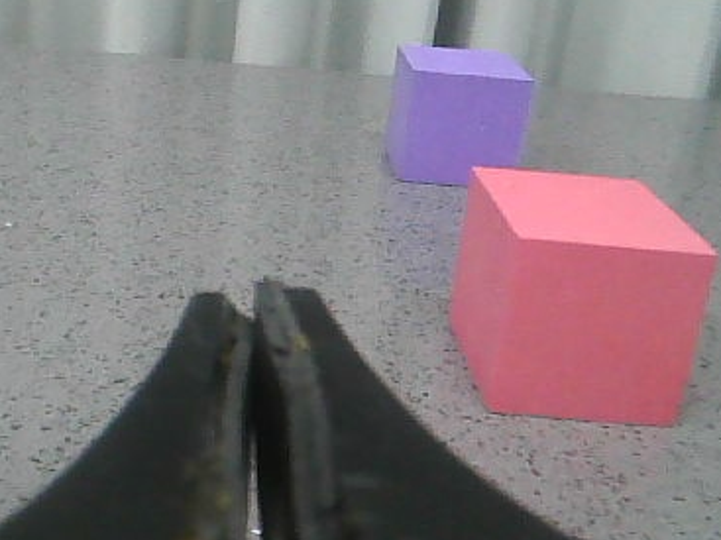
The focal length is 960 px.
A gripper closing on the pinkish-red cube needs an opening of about 3.2 in.
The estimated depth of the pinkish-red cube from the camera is 11.3 in.
